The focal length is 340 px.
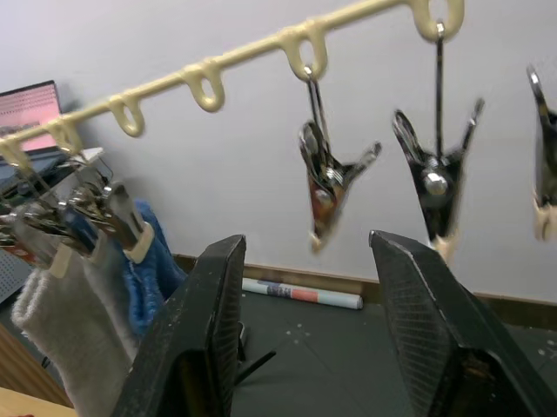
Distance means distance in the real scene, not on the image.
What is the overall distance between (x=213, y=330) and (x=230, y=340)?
11 mm

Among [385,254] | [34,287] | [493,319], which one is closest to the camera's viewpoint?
[493,319]

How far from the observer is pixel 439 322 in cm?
6.4

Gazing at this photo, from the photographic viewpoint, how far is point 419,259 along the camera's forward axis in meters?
0.077

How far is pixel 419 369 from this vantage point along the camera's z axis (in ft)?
0.239

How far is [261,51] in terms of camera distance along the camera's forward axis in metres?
0.167

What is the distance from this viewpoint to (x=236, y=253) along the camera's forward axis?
0.088m

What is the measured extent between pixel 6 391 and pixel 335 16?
490 millimetres

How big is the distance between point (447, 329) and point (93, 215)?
0.653 ft

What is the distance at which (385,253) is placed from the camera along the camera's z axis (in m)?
0.093

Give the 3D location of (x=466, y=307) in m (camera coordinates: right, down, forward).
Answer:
(0.036, 0.019, 0.065)

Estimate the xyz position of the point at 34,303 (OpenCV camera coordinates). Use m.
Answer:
(-0.151, 0.059, 0.205)

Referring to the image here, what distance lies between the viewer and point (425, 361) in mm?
70

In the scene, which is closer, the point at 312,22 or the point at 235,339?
the point at 235,339

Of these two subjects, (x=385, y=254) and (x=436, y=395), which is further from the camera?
(x=385, y=254)

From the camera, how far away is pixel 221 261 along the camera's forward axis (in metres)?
0.079

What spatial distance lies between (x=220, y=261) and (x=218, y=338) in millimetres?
19

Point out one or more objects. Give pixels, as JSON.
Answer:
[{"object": "bare clips", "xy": [326, 178]}]
